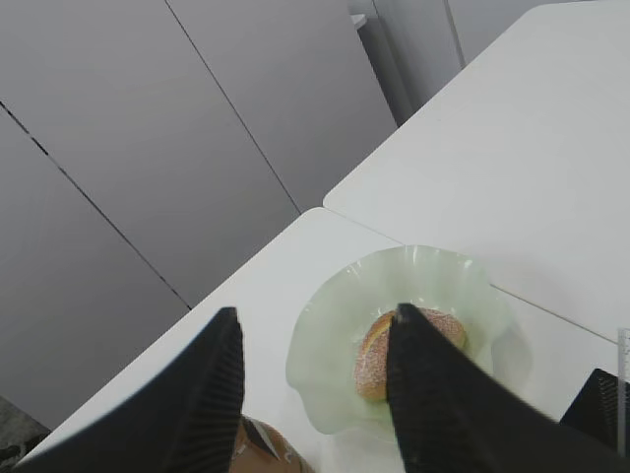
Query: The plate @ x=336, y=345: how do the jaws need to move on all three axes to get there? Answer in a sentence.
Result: You'd move 32 mm right, 274 mm down and 324 mm forward.
